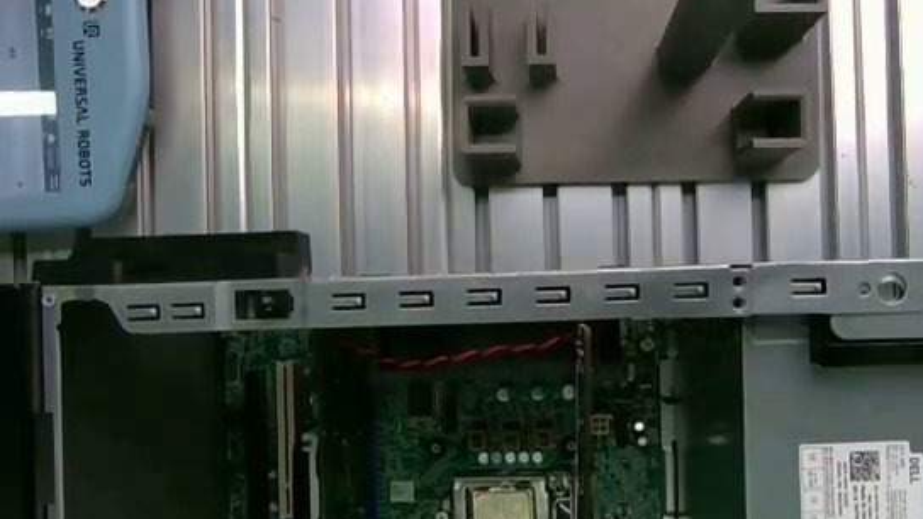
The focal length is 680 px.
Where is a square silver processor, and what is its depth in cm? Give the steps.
Pixel: (499, 513)
Edge pixels: (453, 518), (548, 518)
Apparent span = 548 - 453 = 95 px
Real span: about 5.2 cm
Distance from the camera = focal length * real span / apparent span = 680 * 5.2 / 95 = 37.2 cm
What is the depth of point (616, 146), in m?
0.380
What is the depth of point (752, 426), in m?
0.228
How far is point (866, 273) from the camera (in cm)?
21.4
